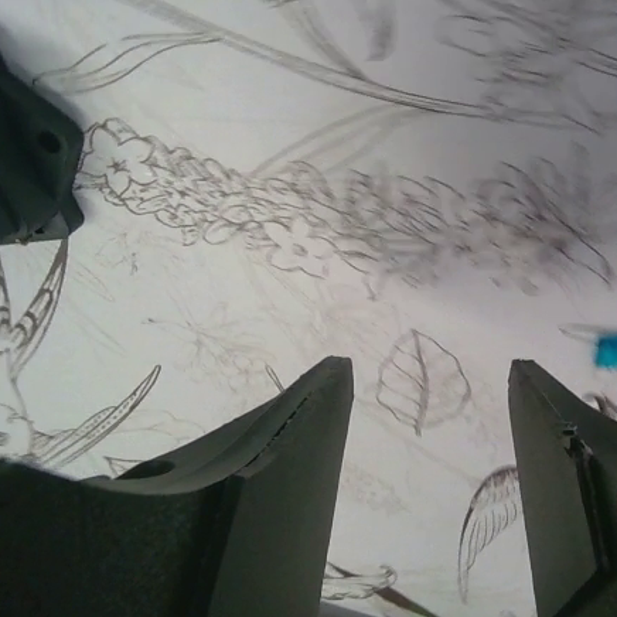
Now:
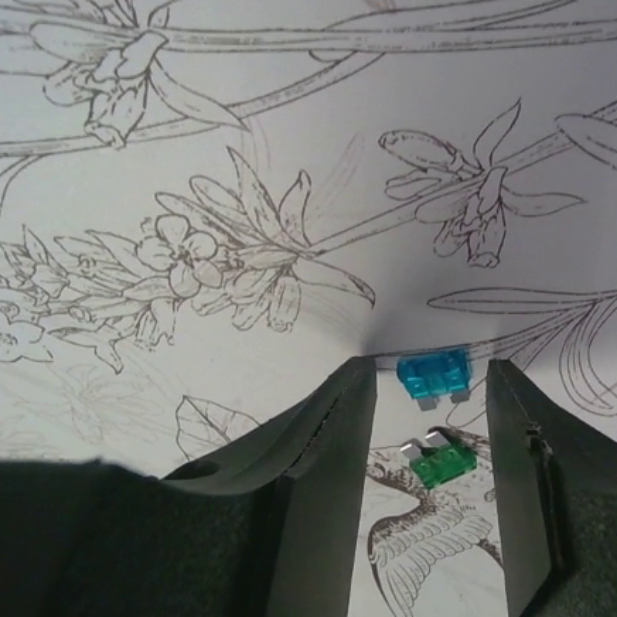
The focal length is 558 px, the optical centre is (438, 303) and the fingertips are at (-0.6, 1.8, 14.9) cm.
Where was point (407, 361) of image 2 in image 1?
[606, 337]
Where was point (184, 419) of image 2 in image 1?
[400, 350]
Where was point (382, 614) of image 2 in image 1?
[446, 557]
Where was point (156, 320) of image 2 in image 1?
[434, 262]
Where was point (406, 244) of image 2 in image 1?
out of view
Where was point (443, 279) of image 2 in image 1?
out of view
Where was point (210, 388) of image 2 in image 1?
[440, 328]
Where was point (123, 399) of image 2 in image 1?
[360, 323]
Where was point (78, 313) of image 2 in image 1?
[374, 242]
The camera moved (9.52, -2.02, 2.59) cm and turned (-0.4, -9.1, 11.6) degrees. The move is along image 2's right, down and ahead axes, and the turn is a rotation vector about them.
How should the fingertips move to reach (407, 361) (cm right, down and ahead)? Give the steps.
Match in image 1: (606, 337)
Lens distortion: small
Corrected for the turn = (606, 337) rotated by (0.4, 9.1, -11.6) degrees = (711, 289)
Parallax in x = 711 − 407 = 304 px
Pixels from centre = 711 − 438 = 273 px
Depth = (focal length × move right − pixels from centre × move ahead) ÷ parallax = (558 × 9.52 − 273 × 2.59) ÷ 304 = (5312.16 − 707.07) ÷ 304 = 4605.09 ÷ 304 = 15.1 cm
Right of the camera = (x − centre x) × depth ÷ focal length = (407 − 438) × 15.1 ÷ 558 = -0.8 cm
Down from the camera = (y − centre y) × depth ÷ focal length = (361 − 303) × 15.1 ÷ 558 = 1.6 cm
From the fingertips = (right, down, depth) − fingertips = (-0.8, 1.6, 15.1) − (-0.6, 1.8, 14.9) = (-0.2, -0.2, 0.2) cm
Is that point where the fingertips would close? yes
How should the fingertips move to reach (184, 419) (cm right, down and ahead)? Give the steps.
Match in image 1: (400, 350)
Lens distortion: small
Corrected for the turn = (400, 350) rotated by (0.4, 9.1, -11.6) degrees = (498, 344)
Parallax in x = 498 − 184 = 314 px
Pixels from centre = 498 − 438 = 60 px
Depth = (focal length × move right − pixels from centre × move ahead) ÷ parallax = (558 × 9.52 − 60 × 2.59) ÷ 314 = (5312.16 − 155.4) ÷ 314 = 5156.76 ÷ 314 = 16.4 cm
Right of the camera = (x − centre x) × depth ÷ focal length = (184 − 438) × 16.4 ÷ 558 = -7.5 cm
Down from the camera = (y − centre y) × depth ÷ focal length = (419 − 303) × 16.4 ÷ 558 = 3.4 cm
From the fingertips = (right, down, depth) − fingertips = (-7.5, 3.4, 16.4) − (-0.6, 1.8, 14.9) = (-6.9, 1.6, 1.5) cm
Is that point where the fingertips would close? no
